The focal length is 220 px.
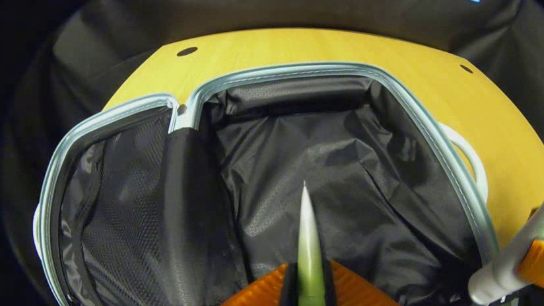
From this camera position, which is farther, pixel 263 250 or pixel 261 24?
pixel 261 24

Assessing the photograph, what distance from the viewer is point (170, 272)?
3.91 inches

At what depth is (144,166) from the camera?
18.2cm

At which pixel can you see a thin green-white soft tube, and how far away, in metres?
(307, 233), 0.144 metres

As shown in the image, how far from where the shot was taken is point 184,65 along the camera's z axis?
16.07 inches

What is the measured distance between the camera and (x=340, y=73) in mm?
221

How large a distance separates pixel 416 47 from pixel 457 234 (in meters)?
0.659

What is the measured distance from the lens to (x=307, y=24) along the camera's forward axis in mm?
501

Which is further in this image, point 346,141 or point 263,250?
point 346,141

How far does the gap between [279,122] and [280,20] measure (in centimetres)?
45.4

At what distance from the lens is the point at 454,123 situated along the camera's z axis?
268 millimetres

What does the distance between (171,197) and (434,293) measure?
242mm

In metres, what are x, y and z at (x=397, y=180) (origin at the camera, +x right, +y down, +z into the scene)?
(0.128, 0.029, 0.189)

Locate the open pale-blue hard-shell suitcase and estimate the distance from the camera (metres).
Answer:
[344,71], 0.218 metres

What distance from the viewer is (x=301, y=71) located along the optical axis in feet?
0.718

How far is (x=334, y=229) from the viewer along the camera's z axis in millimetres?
171

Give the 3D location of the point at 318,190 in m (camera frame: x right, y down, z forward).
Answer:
(0.044, 0.041, 0.195)

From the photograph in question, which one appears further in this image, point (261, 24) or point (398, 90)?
point (261, 24)

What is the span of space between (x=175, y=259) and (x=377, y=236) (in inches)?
6.63
